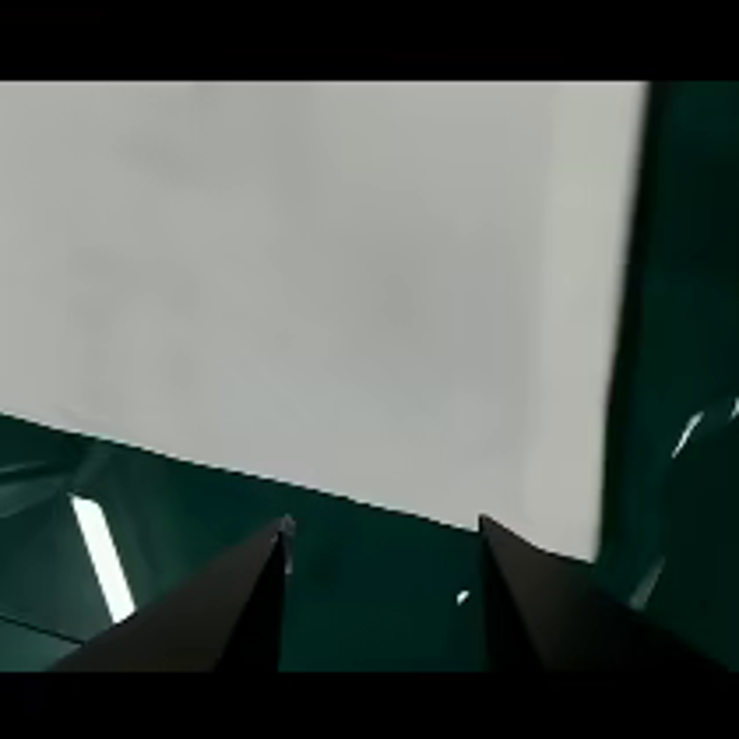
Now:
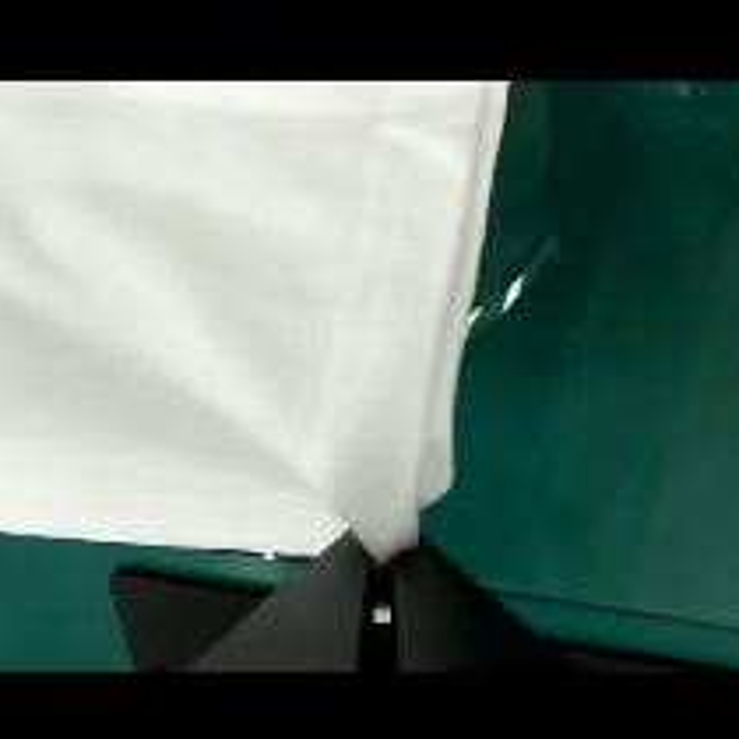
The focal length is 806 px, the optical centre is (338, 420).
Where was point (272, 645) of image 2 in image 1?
on the gripper
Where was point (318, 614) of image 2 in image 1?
on the gripper
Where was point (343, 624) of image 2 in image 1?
on the gripper
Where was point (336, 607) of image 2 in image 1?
on the gripper
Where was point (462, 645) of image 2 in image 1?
on the gripper
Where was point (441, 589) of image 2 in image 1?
on the gripper
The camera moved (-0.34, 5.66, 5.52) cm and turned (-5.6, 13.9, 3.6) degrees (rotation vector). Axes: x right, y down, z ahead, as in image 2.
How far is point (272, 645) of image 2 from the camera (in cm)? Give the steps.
In image 1: it moves with the camera, so can't triangulate
Depth: about 10.8 cm
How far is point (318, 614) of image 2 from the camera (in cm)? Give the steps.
In image 1: it moves with the camera, so can't triangulate
Depth: about 11.8 cm
